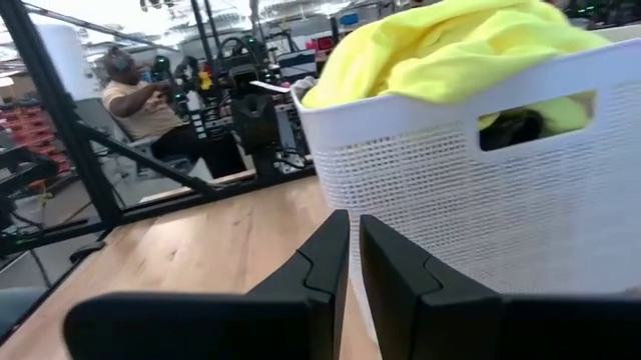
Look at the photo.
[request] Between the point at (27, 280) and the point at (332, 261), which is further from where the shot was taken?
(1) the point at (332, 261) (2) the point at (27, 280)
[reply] 2
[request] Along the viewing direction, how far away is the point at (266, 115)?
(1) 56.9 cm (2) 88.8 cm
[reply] 1
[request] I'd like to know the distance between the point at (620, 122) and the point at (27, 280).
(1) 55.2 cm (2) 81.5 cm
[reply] 2
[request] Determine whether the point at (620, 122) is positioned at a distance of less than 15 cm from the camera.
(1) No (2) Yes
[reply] 1
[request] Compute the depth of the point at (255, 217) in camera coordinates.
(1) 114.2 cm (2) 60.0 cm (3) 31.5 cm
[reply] 2
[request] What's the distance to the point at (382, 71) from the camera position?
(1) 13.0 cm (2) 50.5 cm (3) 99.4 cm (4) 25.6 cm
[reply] 4
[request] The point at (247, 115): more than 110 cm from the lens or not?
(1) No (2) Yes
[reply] 1
